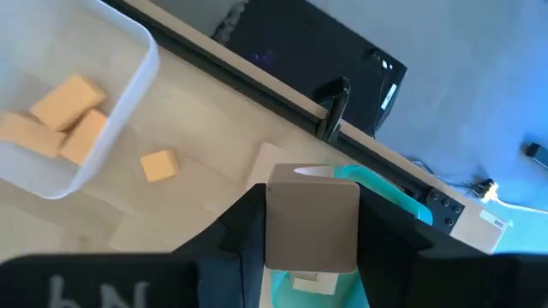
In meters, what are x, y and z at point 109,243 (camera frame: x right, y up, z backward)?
(-0.202, -0.110, -0.338)

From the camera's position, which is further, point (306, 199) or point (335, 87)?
point (335, 87)

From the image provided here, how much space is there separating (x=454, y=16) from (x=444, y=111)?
1.381ft

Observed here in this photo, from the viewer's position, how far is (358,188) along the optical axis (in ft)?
0.31

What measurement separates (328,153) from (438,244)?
0.31 meters

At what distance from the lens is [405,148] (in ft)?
3.99

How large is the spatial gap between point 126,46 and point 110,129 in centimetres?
10.1

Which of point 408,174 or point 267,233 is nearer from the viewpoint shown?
point 267,233

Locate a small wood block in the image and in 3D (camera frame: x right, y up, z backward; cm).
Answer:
(312, 224), at (1.3, -2.4, -9.6)

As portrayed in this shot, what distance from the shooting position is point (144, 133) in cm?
33.2

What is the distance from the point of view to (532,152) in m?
1.30

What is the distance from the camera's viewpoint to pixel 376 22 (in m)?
1.15

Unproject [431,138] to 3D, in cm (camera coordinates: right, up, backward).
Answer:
(70.2, 7.1, -123.8)

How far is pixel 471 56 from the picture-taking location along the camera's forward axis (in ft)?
4.09

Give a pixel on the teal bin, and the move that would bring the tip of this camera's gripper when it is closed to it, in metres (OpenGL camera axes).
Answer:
[395,190], offset (0.130, -0.024, -0.213)

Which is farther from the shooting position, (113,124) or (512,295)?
(113,124)

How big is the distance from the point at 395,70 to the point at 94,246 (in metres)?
0.78

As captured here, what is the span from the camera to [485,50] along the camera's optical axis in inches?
49.51

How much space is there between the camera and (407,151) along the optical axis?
1220mm
